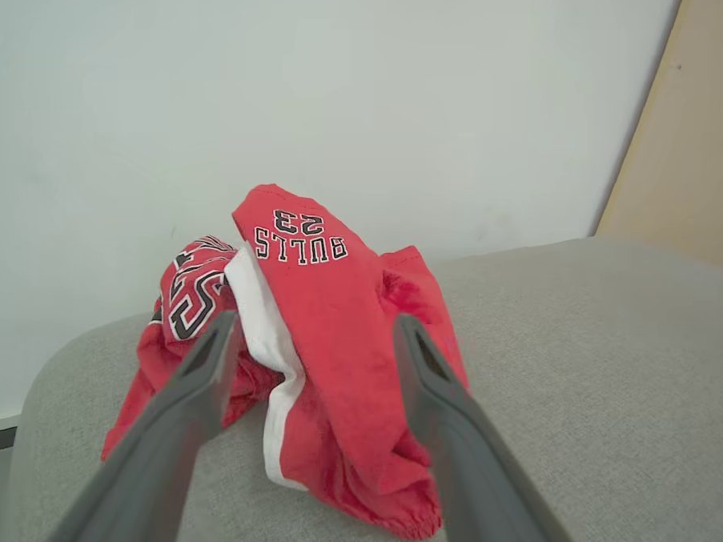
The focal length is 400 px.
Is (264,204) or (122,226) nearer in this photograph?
(264,204)

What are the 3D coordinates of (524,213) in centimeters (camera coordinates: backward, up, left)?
(-106.3, 14.7, -41.7)

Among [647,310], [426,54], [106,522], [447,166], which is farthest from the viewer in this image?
[447,166]

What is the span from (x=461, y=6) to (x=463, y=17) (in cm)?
1.7

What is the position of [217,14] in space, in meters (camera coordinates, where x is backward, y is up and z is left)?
(-0.517, 0.342, 0.192)

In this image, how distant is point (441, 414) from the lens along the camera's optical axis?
0.252 ft

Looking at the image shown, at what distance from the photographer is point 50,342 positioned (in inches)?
21.45

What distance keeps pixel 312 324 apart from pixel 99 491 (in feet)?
0.47

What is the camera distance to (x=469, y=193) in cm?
91.5

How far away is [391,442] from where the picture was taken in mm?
166

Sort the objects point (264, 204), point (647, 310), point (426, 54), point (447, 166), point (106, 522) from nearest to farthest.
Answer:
point (106, 522) → point (264, 204) → point (647, 310) → point (426, 54) → point (447, 166)

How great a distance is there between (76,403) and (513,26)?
0.92 meters

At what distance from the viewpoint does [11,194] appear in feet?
1.50

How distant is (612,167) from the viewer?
3.975 feet

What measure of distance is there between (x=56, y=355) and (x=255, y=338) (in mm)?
268

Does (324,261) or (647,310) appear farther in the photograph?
(647,310)

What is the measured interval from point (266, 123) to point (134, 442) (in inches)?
24.10

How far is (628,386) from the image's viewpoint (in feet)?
1.05

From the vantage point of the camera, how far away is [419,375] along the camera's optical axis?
3.39 inches

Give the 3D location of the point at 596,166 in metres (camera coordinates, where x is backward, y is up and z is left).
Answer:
(-1.155, 0.289, -0.645)

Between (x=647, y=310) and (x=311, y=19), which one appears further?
(x=311, y=19)

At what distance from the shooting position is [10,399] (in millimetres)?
539

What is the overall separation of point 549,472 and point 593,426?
0.06 m
